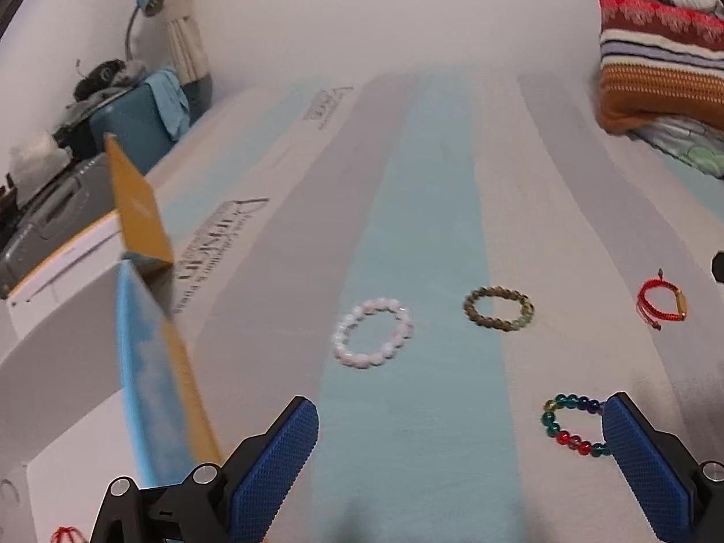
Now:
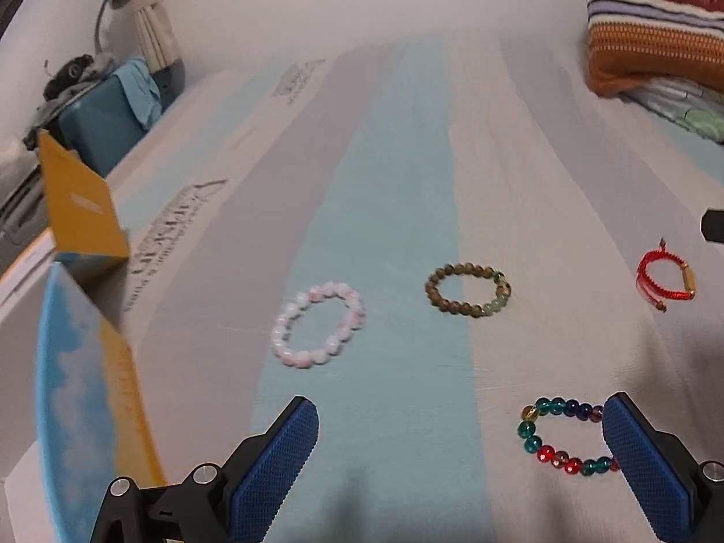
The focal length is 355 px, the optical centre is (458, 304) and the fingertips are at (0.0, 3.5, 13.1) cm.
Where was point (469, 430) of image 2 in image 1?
[503, 419]
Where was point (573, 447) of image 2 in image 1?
[584, 433]
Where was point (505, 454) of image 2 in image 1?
[530, 438]
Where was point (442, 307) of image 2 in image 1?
[478, 322]
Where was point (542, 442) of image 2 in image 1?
[560, 428]
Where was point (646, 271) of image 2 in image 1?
[645, 296]
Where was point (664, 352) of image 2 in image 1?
[661, 367]
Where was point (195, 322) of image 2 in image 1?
[253, 326]
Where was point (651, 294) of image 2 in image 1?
[648, 315]
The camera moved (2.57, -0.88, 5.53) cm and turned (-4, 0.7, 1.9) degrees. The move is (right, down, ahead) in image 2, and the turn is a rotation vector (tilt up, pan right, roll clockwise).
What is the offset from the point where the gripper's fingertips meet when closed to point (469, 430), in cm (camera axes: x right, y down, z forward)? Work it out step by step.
Same point in image 1: (503, 419)
Lens distortion: small
Without the rotation = (503, 419) rotated by (4, -0.7, -1.9) degrees = (501, 391)
Parallax in y = 391 - 430 = -39 px
Pixels from centre = 391 - 304 = 87 px
Depth = (focal length * move down - pixels from centre * move ahead) / parallax = (355 * (-0.88) - 87 * 5.53) / (-39) = (-312.4 - 481.11) / (-39) = -793.51 / (-39) = 20.3 cm
Right of the camera ~ 0.6 cm
Down from the camera ~ 7.5 cm
From the fingertips = (right, down, depth) - fingertips = (0.6, 7.5, 20.3) - (0.0, 3.5, 13.1) = (0.6, 4.0, 7.2) cm
Between the fingers? no
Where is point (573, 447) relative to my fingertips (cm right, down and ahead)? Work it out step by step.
Same point in image 1: (584, 433)
Lens distortion: large, but it has little effect on this depth
Without the rotation = (584, 433) rotated by (4, -0.7, -1.9) degrees = (580, 401)
Parallax in y = 401 - 447 = -46 px
Pixels from centre = 401 - 304 = 97 px
Depth = (focal length * move down - pixels from centre * move ahead) / parallax = (355 * (-0.88) - 97 * 5.53) / (-46) = (-312.4 - 536.41) / (-46) = -848.81 / (-46) = 18.5 cm
Right of the camera ~ 6.5 cm
Down from the camera ~ 8.2 cm
From the fingertips = (right, down, depth) - fingertips = (6.5, 8.2, 18.5) - (0.0, 3.5, 13.1) = (6.5, 4.7, 5.4) cm
Between the fingers? no
